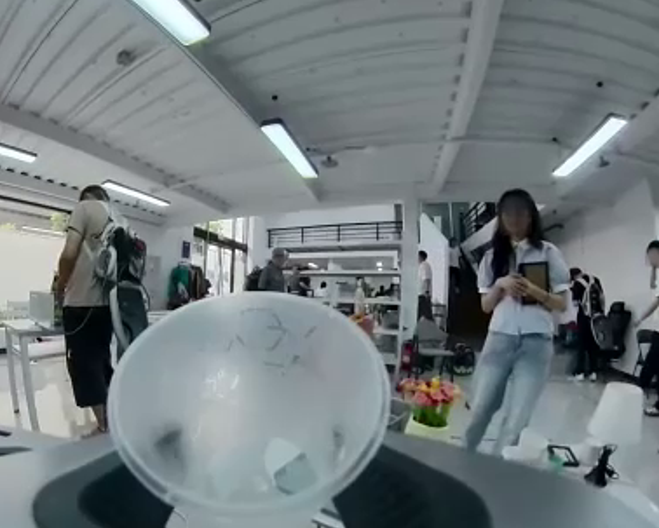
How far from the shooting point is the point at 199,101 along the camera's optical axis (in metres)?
2.165

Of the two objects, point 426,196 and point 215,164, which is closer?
point 215,164

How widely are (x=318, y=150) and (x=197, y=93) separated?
5.206 ft

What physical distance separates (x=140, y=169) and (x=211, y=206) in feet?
5.680

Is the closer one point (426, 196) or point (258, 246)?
point (426, 196)

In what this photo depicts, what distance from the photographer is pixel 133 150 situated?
270.0 centimetres

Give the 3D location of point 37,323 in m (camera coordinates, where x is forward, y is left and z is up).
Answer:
(1.105, 2.053, -0.376)

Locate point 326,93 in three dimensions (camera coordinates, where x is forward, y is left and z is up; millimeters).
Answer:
(2332, -47, 1595)

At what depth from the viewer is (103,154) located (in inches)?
95.01

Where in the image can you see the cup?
(248, 398)

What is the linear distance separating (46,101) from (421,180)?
497.6 cm

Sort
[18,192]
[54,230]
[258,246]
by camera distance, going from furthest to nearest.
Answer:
[258,246]
[54,230]
[18,192]

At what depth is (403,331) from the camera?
12.202ft

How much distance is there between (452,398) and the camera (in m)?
0.634

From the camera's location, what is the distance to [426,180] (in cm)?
429.3

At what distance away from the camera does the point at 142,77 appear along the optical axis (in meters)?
1.671

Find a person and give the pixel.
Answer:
[522,318]

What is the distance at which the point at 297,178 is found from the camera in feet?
13.611

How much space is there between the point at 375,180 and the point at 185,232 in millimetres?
4504
